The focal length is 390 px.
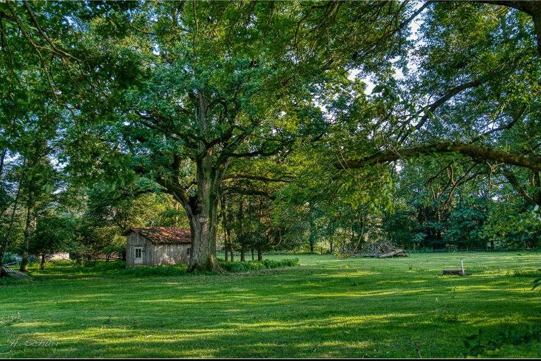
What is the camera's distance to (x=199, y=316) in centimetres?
652

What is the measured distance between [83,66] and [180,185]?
9.77 m

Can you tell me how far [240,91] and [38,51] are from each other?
259 inches

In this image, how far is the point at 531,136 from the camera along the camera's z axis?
13.8 feet

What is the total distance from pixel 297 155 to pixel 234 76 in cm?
255

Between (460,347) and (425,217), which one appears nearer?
(460,347)

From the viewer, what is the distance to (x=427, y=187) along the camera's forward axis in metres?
4.67

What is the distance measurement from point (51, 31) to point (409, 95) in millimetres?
3940

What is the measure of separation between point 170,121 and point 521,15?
29.9 feet

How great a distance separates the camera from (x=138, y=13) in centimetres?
458

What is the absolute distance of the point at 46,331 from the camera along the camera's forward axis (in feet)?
16.8

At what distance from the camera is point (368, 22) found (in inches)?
183

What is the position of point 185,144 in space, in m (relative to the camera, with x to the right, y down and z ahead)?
(-2.71, -1.16, 12.43)

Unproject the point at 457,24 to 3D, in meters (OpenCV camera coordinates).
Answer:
(2.44, -2.04, 5.10)

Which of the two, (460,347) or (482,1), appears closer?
(482,1)

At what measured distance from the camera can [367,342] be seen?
14.9 ft

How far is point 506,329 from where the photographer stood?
4.36m

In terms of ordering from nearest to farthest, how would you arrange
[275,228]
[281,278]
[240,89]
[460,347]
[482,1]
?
[482,1]
[460,347]
[240,89]
[281,278]
[275,228]

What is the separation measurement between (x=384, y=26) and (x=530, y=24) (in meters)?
1.73

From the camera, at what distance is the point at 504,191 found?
16.3 feet

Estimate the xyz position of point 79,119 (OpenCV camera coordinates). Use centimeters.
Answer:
(-209, -67, 423)

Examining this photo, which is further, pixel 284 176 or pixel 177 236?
pixel 177 236

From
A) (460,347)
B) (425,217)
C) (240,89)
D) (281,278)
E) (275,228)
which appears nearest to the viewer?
(460,347)
